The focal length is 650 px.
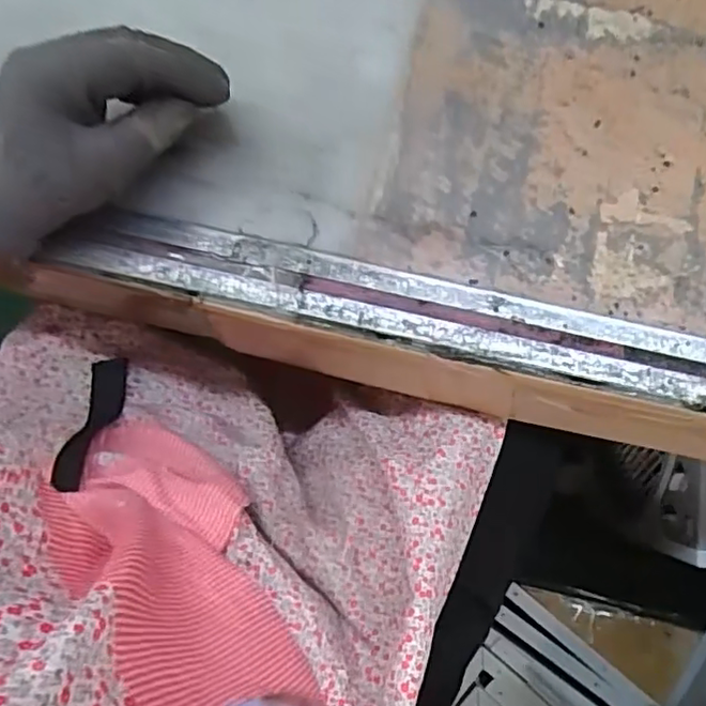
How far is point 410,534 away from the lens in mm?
383

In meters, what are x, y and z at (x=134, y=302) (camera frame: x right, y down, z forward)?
(-0.127, -0.029, 0.440)

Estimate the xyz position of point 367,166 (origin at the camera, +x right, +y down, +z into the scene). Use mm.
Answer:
(15, -112, 409)

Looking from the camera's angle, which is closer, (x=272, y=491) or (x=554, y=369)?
(x=554, y=369)

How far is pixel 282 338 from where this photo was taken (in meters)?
0.40

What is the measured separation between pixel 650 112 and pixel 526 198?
0.328ft

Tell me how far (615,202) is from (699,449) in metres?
0.17

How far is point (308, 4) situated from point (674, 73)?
240 mm

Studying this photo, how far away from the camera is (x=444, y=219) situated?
0.39 meters

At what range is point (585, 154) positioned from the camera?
1.289ft

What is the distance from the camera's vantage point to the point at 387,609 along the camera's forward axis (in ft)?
1.32

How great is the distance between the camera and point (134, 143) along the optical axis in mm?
372

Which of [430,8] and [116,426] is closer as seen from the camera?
[430,8]

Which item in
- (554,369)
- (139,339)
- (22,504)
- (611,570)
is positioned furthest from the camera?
(611,570)

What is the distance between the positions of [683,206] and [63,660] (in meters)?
0.38

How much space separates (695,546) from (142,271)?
52.6cm

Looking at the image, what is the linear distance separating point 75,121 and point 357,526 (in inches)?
10.73

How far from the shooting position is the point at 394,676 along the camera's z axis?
351mm

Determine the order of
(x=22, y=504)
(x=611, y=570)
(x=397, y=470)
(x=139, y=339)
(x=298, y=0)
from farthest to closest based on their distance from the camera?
(x=611, y=570) > (x=139, y=339) > (x=298, y=0) > (x=397, y=470) > (x=22, y=504)

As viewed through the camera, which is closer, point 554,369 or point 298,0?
point 554,369

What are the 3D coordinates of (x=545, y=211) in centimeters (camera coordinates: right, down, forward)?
(12.0, -8.6, 38.4)

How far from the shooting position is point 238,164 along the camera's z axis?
16.65 inches

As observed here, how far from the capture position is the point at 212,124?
17.09 inches
